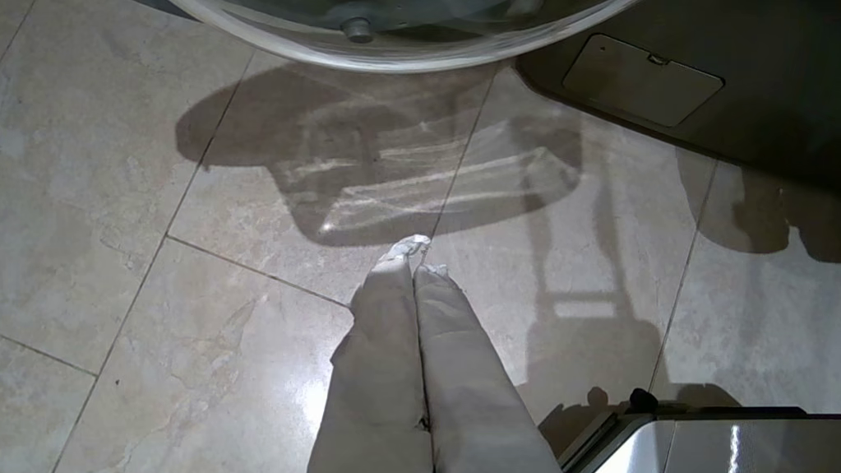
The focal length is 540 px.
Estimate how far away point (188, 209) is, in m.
0.732
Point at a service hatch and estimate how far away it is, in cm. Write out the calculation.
Position in the image: (642, 79)
Opposite edges: (574, 60), (698, 107)
Size in pixels = √((698 − 574)² + (107 − 60)²) = 133 px
True size ≈ 16.2 cm
Depth = focal length × true size / size in pixels = 540 × 16.2 / 133 = 65.8 cm
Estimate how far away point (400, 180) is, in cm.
74.0
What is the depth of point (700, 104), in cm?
65.4
